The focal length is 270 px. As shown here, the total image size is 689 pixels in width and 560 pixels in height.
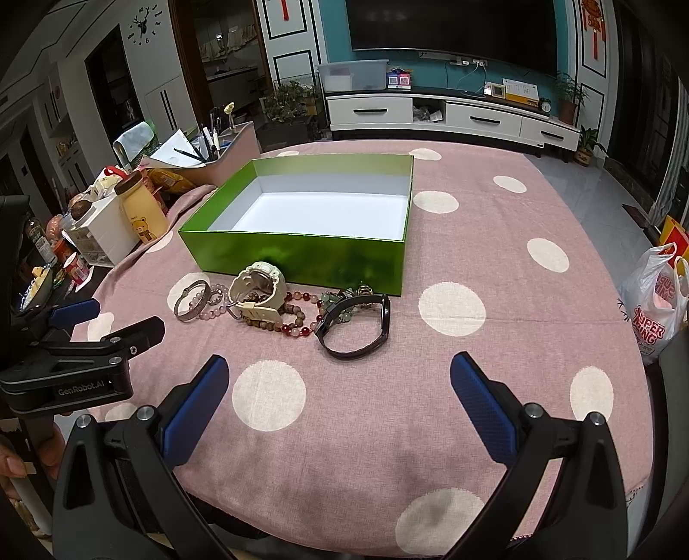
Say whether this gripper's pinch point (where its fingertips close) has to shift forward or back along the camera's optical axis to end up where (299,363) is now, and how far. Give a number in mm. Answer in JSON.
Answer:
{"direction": "forward", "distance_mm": 106}

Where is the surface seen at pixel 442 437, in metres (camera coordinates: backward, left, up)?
(-0.174, -0.081, -0.125)

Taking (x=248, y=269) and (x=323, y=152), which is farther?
(x=323, y=152)

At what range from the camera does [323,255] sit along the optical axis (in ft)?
0.836

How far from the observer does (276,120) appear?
177.2 cm

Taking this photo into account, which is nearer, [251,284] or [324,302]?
[324,302]

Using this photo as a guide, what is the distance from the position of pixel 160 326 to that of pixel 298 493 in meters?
0.162

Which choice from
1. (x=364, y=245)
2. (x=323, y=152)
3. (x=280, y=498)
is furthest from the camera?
(x=323, y=152)

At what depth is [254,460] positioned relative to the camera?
0.176 metres

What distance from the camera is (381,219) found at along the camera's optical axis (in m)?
0.364

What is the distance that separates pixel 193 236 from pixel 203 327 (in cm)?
11.0

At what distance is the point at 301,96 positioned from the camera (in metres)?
1.659

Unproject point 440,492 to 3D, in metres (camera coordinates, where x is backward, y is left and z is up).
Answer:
(-0.143, -0.076, -0.161)

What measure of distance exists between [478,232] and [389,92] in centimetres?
165.7

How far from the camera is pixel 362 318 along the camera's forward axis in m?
0.262

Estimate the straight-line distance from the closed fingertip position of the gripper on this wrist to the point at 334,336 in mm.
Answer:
124

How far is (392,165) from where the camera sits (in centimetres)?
36.4

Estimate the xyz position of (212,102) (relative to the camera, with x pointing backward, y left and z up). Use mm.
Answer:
(-2104, 1354, 1876)

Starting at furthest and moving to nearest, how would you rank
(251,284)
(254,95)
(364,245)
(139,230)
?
(254,95)
(139,230)
(251,284)
(364,245)

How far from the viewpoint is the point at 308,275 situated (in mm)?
284

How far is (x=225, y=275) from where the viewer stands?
0.328 meters

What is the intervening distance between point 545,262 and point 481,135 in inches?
70.38

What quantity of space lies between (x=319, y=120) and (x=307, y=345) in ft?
6.731

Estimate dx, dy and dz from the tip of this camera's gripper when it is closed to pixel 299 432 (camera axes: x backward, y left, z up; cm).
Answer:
(-6.3, 3.6, -9.0)

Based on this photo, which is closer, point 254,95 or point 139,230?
point 139,230

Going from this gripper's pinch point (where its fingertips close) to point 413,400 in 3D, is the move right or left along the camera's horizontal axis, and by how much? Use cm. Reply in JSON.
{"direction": "right", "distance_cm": 5.9}

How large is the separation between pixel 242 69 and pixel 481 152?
3.718m
